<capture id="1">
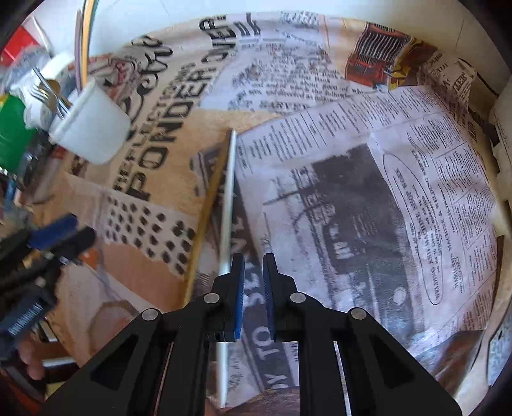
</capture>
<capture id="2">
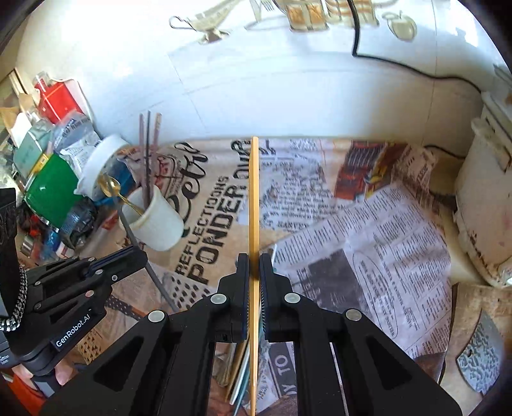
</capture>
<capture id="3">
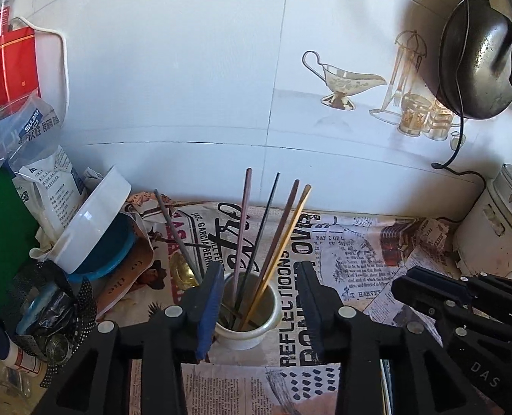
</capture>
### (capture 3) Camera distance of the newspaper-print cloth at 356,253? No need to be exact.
approx. 0.43 metres

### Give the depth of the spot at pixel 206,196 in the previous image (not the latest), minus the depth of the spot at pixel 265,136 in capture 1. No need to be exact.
0.22 metres

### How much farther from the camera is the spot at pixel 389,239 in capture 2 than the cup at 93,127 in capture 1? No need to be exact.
0.07 metres

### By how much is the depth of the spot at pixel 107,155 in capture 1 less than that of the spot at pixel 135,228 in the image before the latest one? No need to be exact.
0.07 metres

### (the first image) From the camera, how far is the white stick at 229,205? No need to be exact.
approx. 0.14 metres

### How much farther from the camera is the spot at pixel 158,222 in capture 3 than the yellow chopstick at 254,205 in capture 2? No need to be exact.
0.28 metres

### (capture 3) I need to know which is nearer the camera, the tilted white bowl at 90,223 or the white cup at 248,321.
the tilted white bowl

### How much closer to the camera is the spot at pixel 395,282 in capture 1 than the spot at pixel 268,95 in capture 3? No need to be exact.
0.19 metres

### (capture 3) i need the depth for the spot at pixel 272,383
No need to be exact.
approx. 0.25 metres

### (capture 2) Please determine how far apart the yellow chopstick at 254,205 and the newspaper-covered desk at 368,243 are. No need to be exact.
approx. 0.20 metres

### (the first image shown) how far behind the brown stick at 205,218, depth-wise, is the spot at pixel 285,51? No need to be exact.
approx. 0.04 metres

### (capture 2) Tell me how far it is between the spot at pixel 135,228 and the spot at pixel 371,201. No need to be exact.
approx. 0.37 metres

